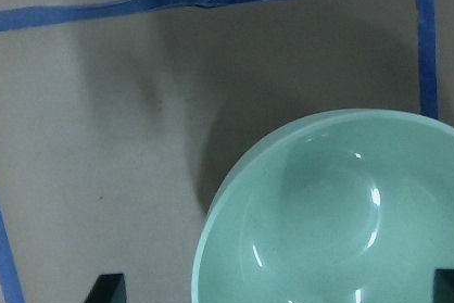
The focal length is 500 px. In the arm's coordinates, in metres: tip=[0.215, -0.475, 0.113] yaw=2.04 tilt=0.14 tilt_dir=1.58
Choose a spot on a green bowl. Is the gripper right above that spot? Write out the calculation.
Green bowl: pixel (335, 222)
Where the gripper would land: (235, 172)
Error right in the image ≈ 0.053 m
Error up in the image ≈ -0.029 m
Image right, in the arm's axes = (cos(yaw), sin(yaw)) = (cos(2.04), sin(2.04)) = (-0.452, 0.892)
Image up, in the arm's axes = (-sin(yaw), cos(yaw)) = (-0.892, -0.452)
Move = error right · image right + error up · image up = 0.053 · (-0.452, 0.892) + (-0.029) · (-0.892, -0.452) = (0.002, 0.060) m
Goal = tip + move = (0.215, -0.475) + (0.002, 0.060) = (0.217, -0.415) m
Length of the move = √(0.002² + 0.060²) = 0.060 m
Lined up (within 0.02 m)? 0.060 ≥ 0.02, so no
